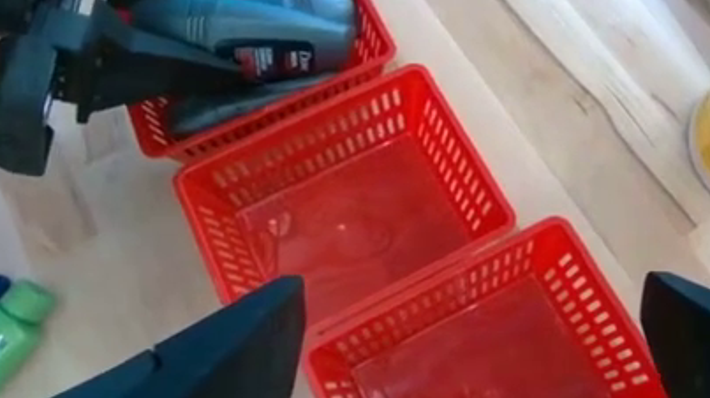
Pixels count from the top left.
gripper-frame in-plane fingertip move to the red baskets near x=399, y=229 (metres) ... left: 0.031, then down: 0.081
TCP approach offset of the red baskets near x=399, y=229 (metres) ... 0.231
